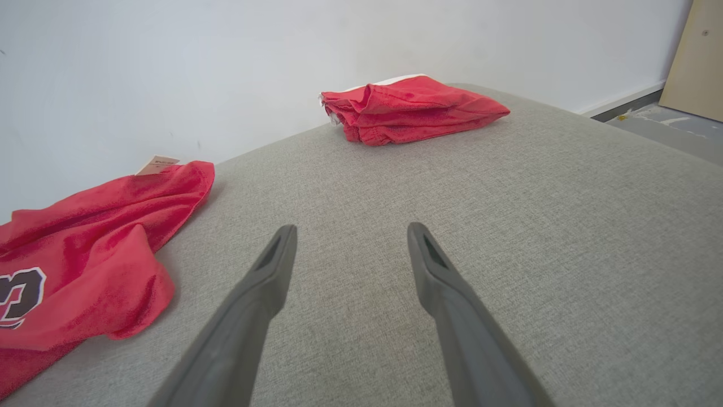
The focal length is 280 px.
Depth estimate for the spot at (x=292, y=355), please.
About 15.0 cm from the camera.
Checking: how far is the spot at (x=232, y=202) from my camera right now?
Somewhere near 27.8 cm.
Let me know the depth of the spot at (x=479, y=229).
Looks like 18.4 cm.
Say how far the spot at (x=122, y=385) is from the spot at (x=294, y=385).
Roughly 11.1 cm in a straight line.
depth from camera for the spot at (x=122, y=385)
The camera is 15.6 cm from the spot at (x=122, y=385).
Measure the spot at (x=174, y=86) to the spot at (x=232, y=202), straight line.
Close to 36.3 cm.
